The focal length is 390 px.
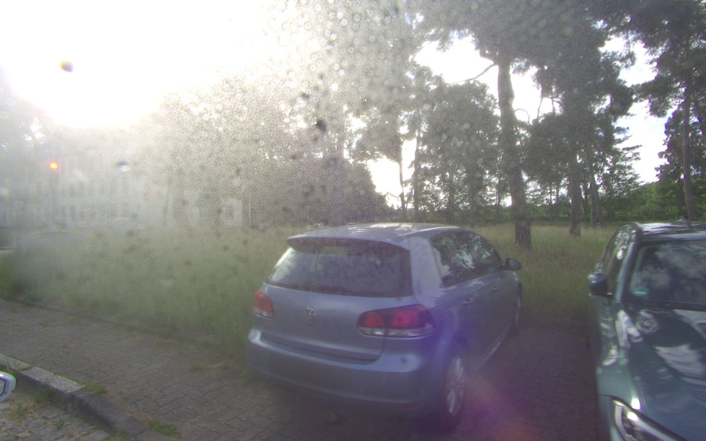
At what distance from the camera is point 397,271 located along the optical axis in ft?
9.93

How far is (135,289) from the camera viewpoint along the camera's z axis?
625cm

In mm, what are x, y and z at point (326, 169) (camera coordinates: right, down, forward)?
(-1393, -2711, 21681)

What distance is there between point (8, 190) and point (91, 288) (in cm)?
9286

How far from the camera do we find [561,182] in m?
9.39

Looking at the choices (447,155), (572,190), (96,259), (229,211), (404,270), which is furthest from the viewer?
(229,211)

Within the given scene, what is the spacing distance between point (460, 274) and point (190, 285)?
3.50 meters

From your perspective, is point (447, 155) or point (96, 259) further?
point (447, 155)

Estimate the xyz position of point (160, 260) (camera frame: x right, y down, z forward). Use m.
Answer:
(-3.15, 0.64, 6.60)

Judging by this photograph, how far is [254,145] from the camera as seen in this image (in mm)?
22490

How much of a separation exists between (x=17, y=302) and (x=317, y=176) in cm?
1630

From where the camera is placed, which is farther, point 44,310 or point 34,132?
point 34,132

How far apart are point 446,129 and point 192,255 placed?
15.5 feet

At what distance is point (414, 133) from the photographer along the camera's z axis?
767cm

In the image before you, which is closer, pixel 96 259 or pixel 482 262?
pixel 482 262

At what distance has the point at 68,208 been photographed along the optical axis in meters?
62.8

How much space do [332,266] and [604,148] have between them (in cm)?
966

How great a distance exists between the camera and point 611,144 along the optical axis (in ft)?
32.2

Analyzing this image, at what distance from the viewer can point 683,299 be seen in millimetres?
3213

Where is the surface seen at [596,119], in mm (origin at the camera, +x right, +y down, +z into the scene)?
(4386, -1749, 6984)

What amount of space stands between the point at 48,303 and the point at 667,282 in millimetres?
8671

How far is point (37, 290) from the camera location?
7323 mm

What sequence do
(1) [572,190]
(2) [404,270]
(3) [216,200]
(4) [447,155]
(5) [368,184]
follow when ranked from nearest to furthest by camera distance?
(2) [404,270] → (1) [572,190] → (5) [368,184] → (3) [216,200] → (4) [447,155]
